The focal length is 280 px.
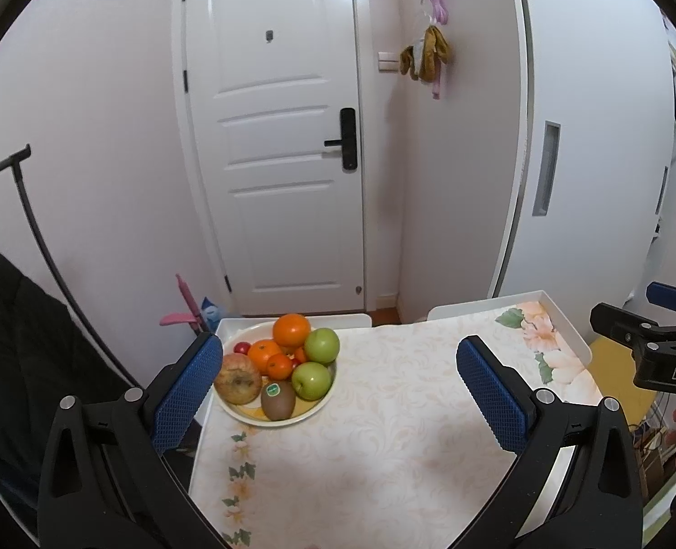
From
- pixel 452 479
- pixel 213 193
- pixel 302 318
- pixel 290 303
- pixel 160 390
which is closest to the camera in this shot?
pixel 160 390

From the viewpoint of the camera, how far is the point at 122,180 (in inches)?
25.57

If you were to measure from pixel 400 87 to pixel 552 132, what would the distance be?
787 mm

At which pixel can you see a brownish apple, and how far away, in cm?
[237,379], 33.2 cm

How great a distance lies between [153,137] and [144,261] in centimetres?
46.8

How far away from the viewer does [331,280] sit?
1473 millimetres

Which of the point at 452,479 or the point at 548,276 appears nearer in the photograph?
the point at 452,479

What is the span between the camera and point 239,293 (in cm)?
149.5

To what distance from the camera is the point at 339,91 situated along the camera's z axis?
0.949 m

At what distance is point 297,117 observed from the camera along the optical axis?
3.298 ft

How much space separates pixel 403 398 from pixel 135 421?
1.213 ft

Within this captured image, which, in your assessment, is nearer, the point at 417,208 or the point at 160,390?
the point at 160,390

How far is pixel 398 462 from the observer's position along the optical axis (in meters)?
0.283

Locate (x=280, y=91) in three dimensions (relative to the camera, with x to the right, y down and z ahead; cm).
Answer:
(-23.7, -73.5, 93.5)

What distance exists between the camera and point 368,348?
1.465 ft

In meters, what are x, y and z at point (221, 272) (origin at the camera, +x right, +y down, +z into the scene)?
(-0.624, -0.004, 1.400)

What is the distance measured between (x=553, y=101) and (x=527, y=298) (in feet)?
1.297

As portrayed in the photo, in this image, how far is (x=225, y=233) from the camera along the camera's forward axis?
128.0cm

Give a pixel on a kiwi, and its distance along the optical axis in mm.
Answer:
[278, 399], 329 mm

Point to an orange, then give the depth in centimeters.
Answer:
[291, 330], 40.7 centimeters
